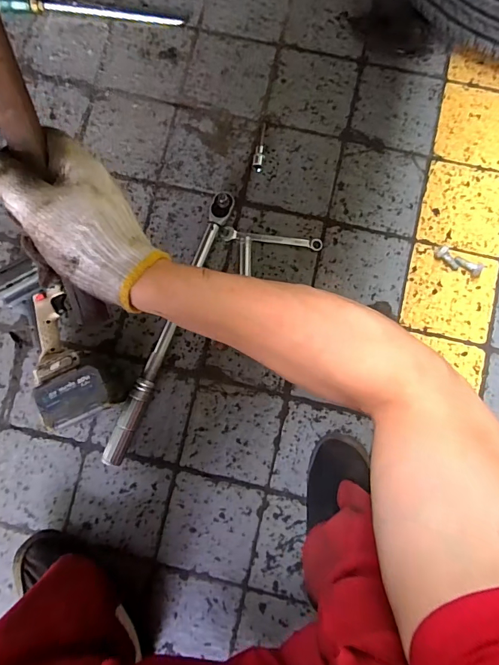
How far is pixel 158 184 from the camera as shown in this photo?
2.343 feet

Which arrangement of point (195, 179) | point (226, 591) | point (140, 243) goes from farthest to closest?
1. point (195, 179)
2. point (226, 591)
3. point (140, 243)

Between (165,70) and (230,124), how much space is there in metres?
0.16

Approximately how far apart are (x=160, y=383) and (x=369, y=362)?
17.92 inches

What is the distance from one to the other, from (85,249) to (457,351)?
61.7cm

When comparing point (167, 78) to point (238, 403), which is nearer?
point (238, 403)

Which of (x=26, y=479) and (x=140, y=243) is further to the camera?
(x=26, y=479)

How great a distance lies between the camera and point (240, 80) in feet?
2.39

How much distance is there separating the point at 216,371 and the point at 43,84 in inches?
24.47

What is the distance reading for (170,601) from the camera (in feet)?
2.10

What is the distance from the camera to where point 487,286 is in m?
0.68

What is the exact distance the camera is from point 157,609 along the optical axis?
63.6 cm

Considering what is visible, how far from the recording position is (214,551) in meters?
0.65

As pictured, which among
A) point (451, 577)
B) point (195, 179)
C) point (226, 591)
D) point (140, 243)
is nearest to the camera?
point (451, 577)

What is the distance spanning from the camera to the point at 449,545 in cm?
20.7

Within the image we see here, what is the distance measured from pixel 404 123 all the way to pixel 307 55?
21.7cm

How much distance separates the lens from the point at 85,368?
0.60 meters

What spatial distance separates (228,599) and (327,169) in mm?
740

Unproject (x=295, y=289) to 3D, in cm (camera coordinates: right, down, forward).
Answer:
(3.6, -3.4, 31.0)

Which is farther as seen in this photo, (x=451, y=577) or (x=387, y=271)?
(x=387, y=271)

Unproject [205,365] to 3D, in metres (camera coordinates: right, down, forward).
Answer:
(-0.075, 0.056, 0.677)

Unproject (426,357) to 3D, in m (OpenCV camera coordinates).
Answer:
(0.134, 0.019, 0.301)

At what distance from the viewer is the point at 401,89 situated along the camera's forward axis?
28.38 inches
